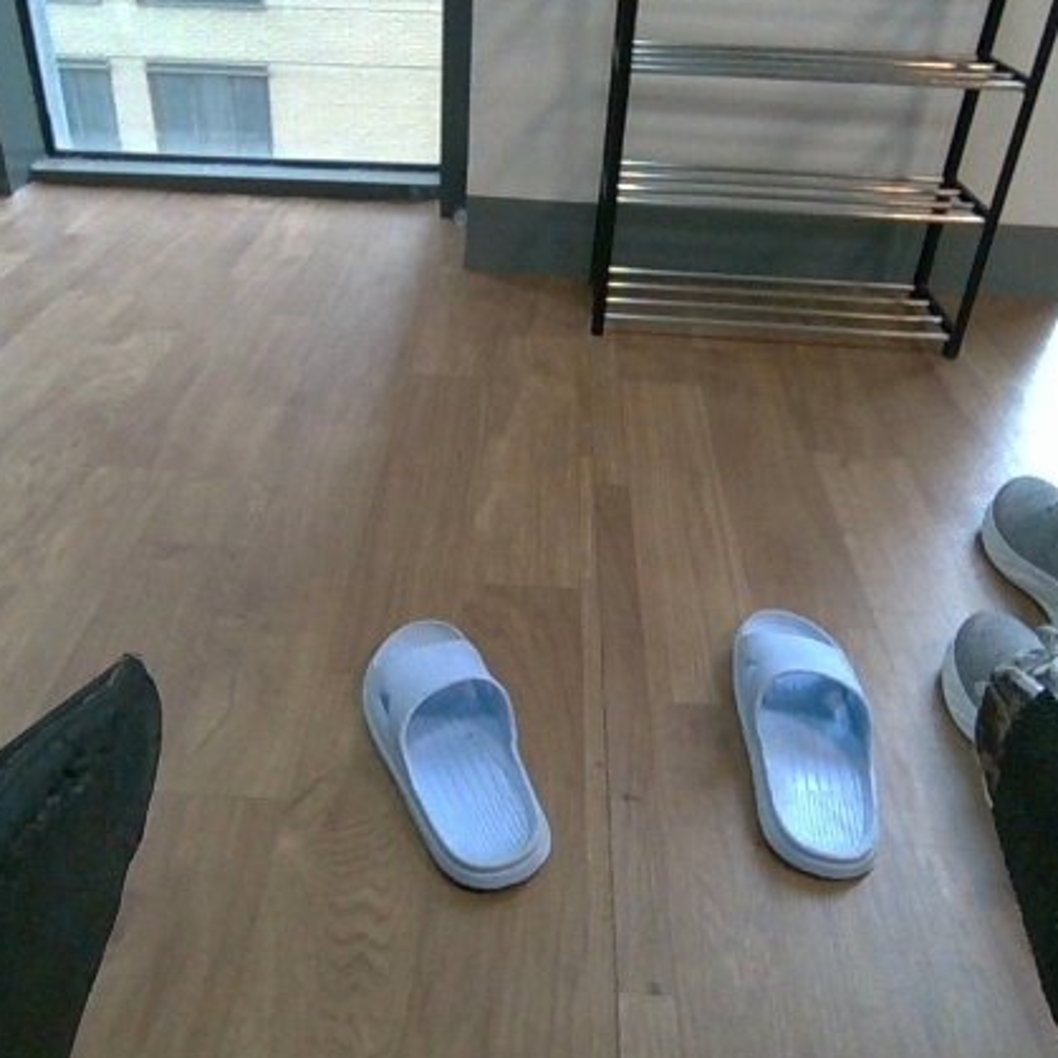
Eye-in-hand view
### Looking at a transparency of this image from its reverse side, is the smooth pale rubber slide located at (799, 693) to the left or right?
A. left
B. right
A.

### Would the smooth pale rubber slide appear on the right or left if this photo were shown mirrored?
A. left
B. right
A.

